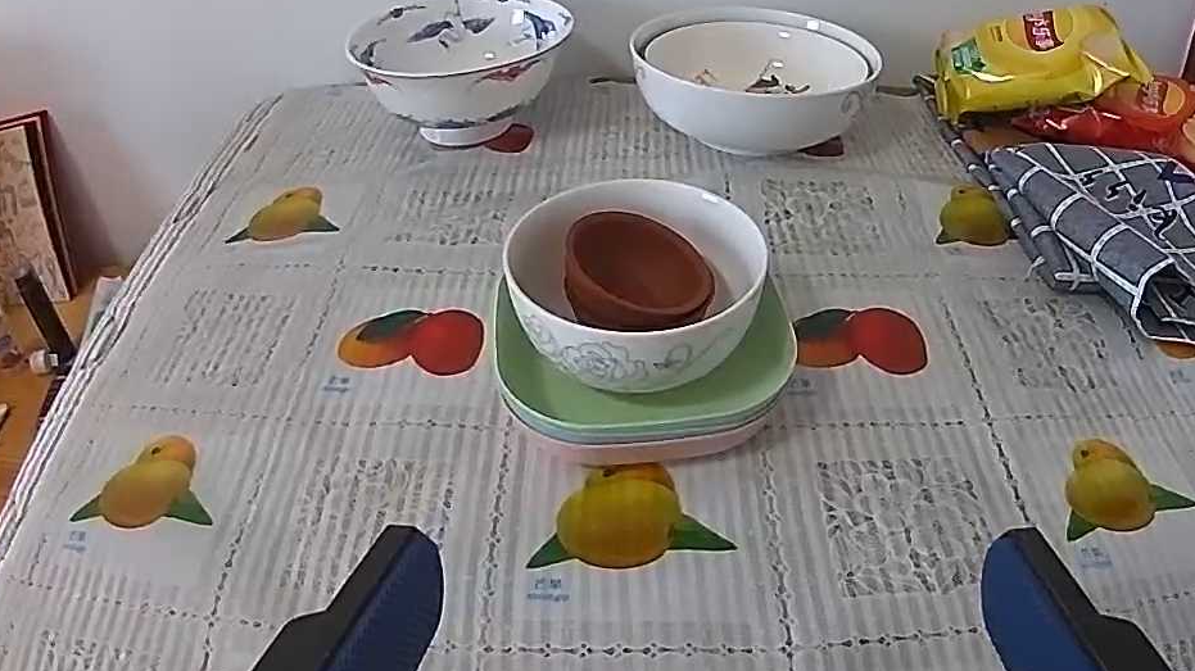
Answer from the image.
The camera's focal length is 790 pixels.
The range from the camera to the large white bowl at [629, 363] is 32.9 centimetres.
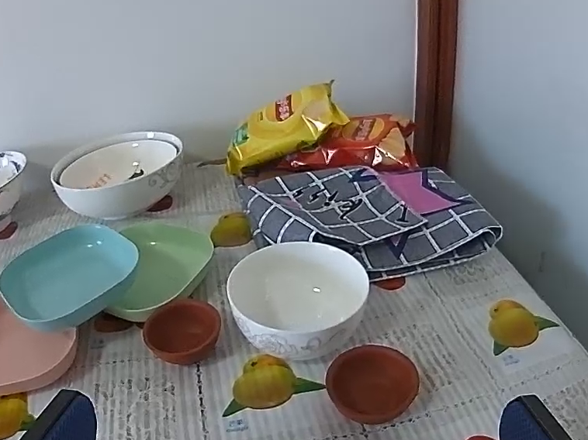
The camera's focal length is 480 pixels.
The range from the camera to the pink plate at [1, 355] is 41.4 centimetres.
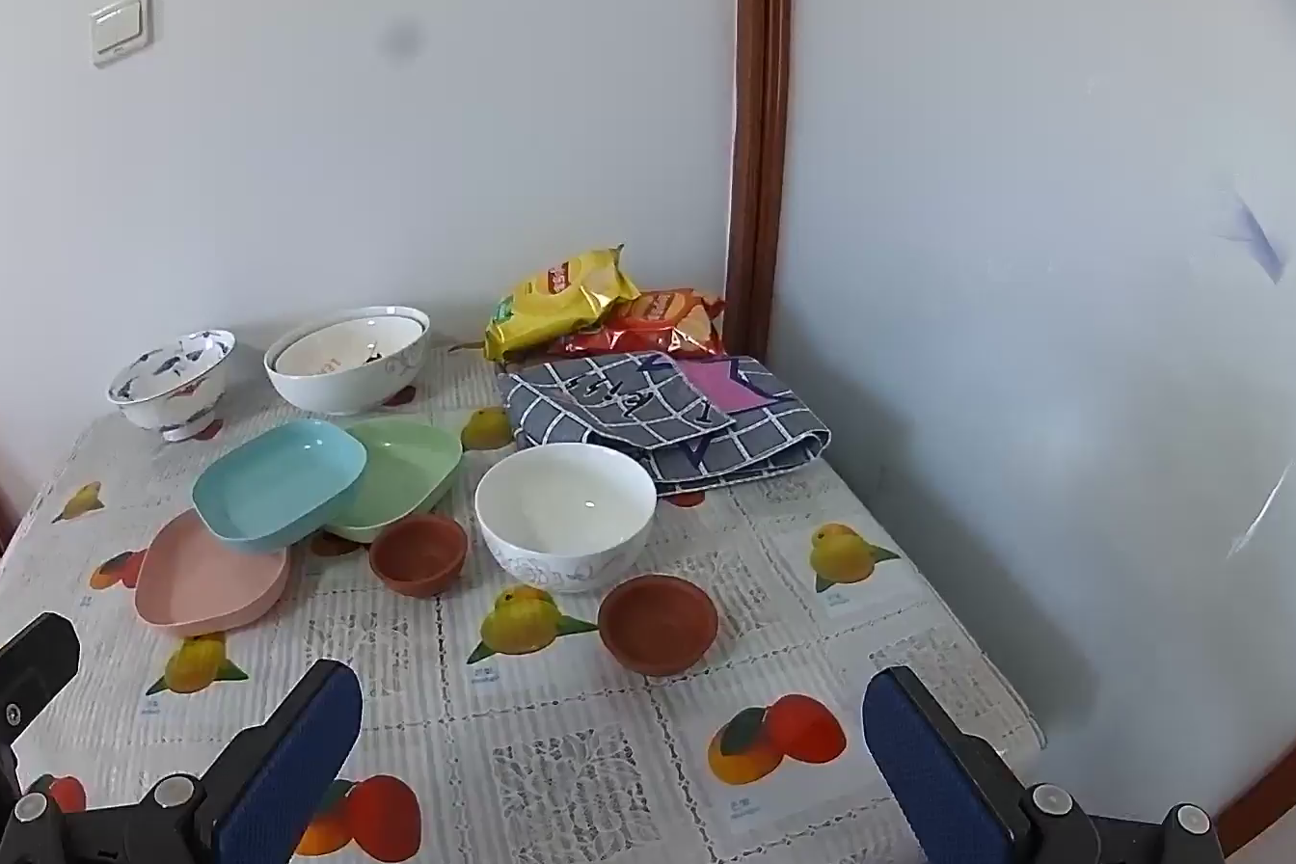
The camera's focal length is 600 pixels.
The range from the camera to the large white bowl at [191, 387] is 51.6 centimetres.
